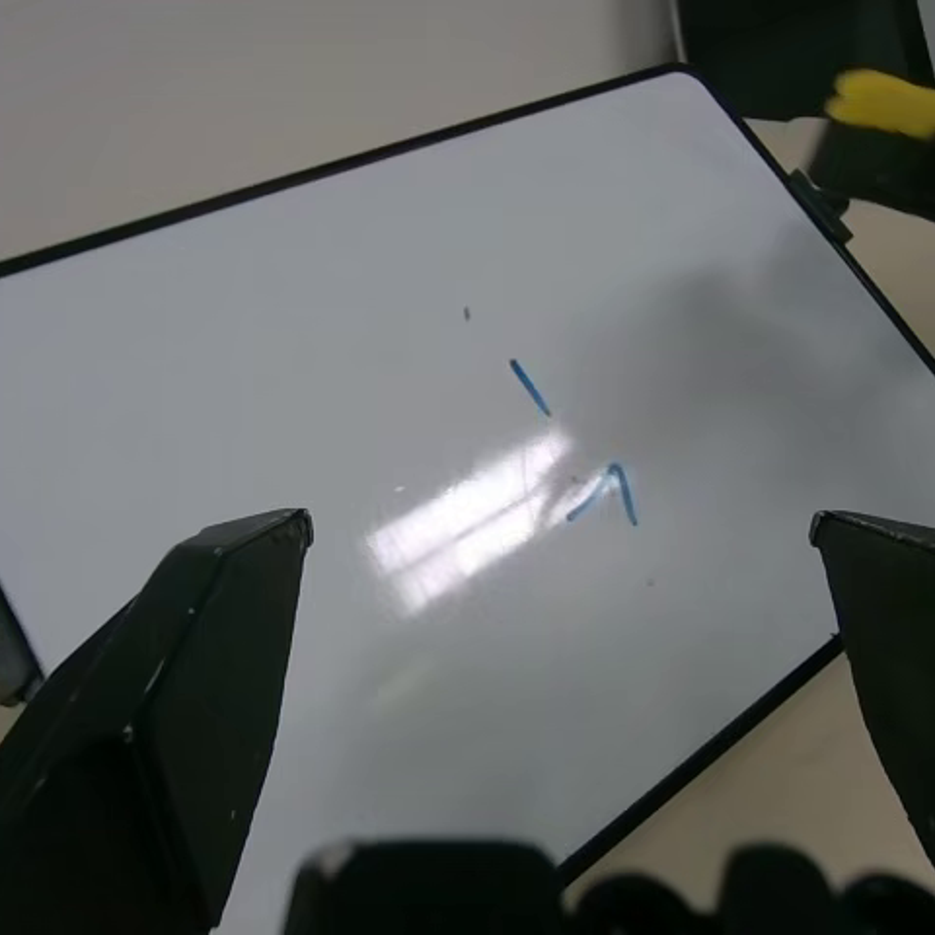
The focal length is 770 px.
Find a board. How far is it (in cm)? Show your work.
Location: (552, 355)
Edge pixels: (263, 185), (678, 784)
Apparent size = sqrt((678 - 263)^2 + (784 - 185)^2) = 729 px
True size: about 20.9 cm
Depth = focal length * true size / apparent size = 770 * 20.9 / 729 = 22.1 cm
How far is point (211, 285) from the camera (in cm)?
21.6
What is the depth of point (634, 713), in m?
0.20
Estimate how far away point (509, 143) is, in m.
0.27
